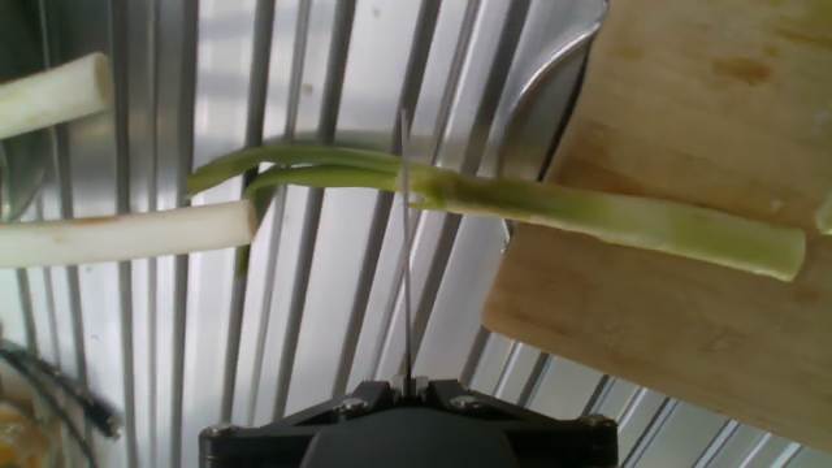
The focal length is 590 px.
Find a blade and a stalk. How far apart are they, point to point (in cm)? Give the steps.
Blade: at (406, 122), depth ≈ 29.6 cm
Stalk: at (65, 92), depth ≈ 20.1 cm
Gap across the image ≈ 11.4 cm
Depth gap = 29.6 - 20.1 = 9.5 cm
Total distance = √(gap across the image² + depth gap²) = √(11.4² + 9.5²) = 14.8 cm
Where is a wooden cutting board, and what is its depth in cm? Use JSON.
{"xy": [700, 128], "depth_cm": 25.8}
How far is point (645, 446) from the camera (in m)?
0.372
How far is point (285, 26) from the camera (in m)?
0.287
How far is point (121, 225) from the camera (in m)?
0.232
